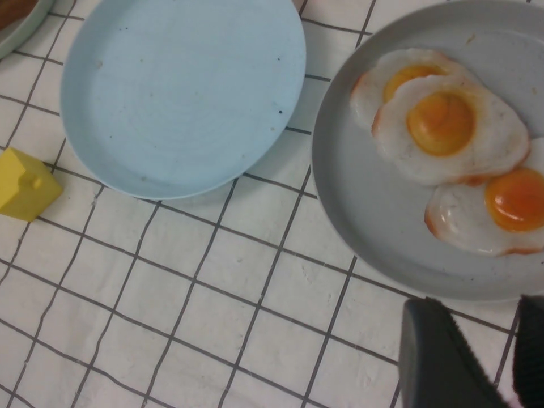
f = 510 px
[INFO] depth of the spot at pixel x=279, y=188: 34.6 centimeters
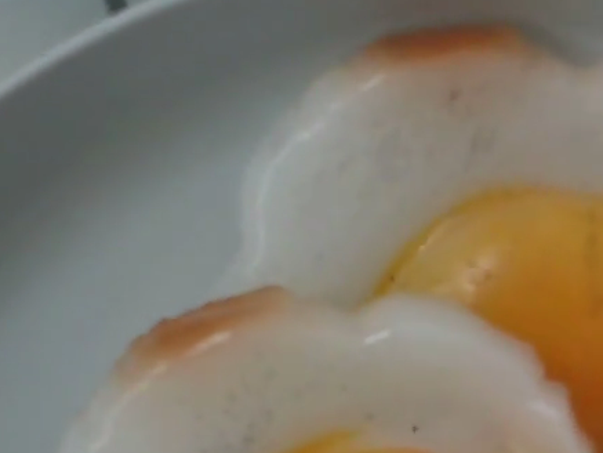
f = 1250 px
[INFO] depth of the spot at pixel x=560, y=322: 14.8 centimeters
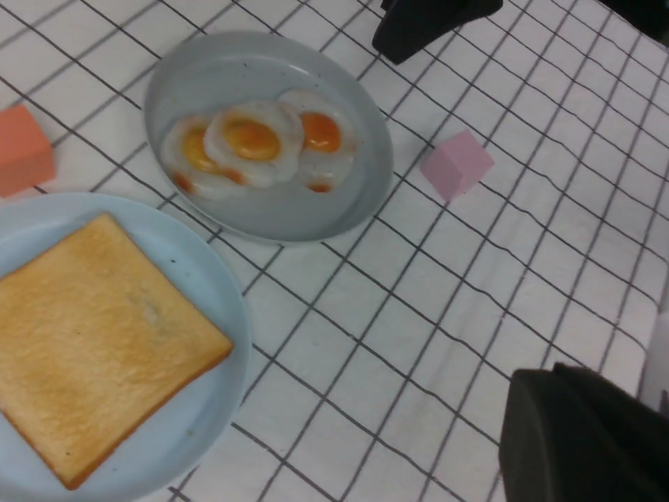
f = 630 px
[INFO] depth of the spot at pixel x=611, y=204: 57.6 centimeters
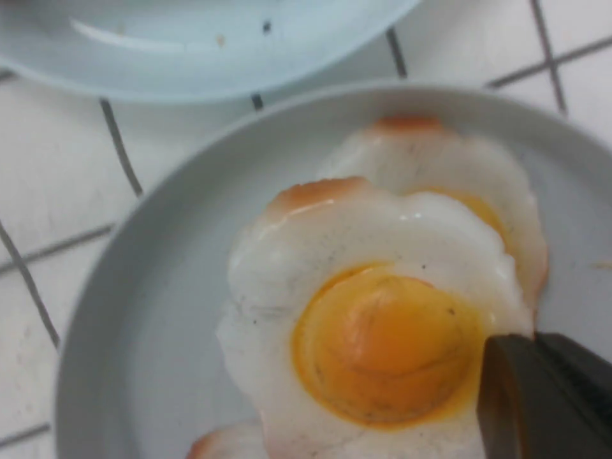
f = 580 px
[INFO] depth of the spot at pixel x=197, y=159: 15.2 centimeters
